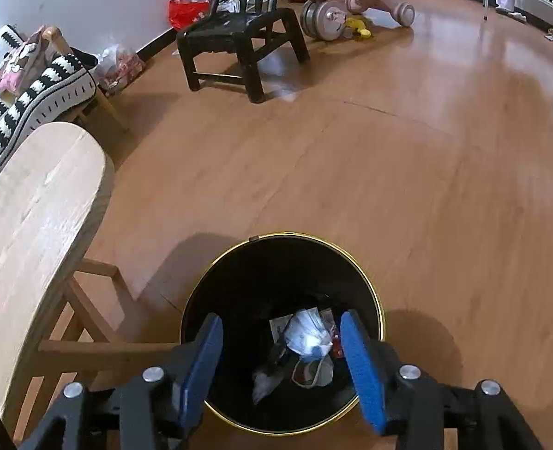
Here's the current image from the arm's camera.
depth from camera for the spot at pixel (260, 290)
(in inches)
about 18.2 in

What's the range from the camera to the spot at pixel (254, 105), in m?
about 0.946 m

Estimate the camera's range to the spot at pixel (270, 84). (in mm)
about 1001 mm

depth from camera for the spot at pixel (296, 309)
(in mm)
about 505 mm

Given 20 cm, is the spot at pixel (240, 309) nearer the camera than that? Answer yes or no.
no

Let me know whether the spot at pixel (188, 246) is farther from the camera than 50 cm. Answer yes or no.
yes

